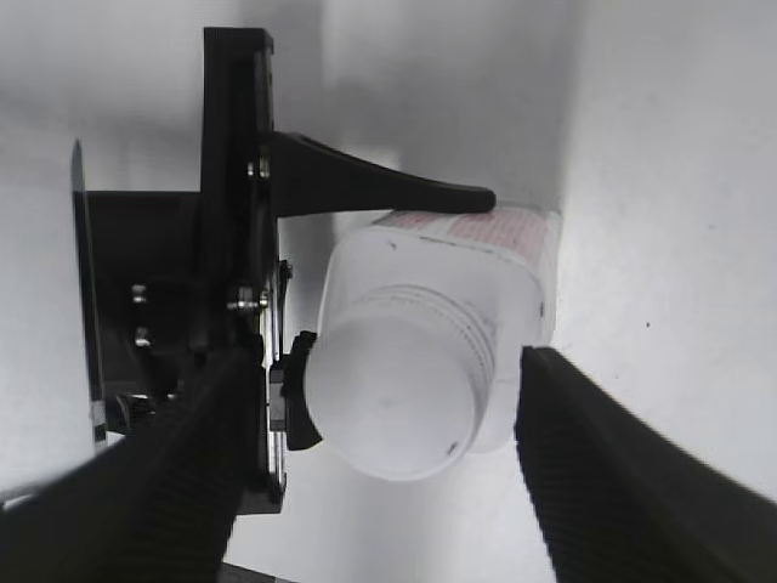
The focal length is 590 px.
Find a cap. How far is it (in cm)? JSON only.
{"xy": [395, 395], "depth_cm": 12.3}
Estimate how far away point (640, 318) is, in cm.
22.8
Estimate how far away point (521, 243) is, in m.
0.161
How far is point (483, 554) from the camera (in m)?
0.286
